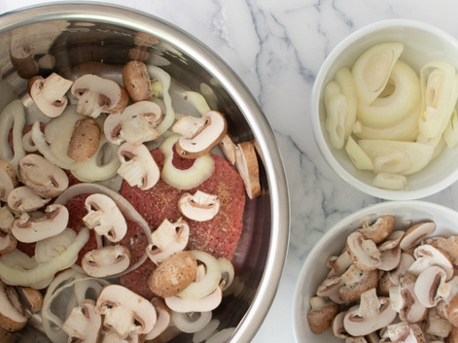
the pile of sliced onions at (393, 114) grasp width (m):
0.089
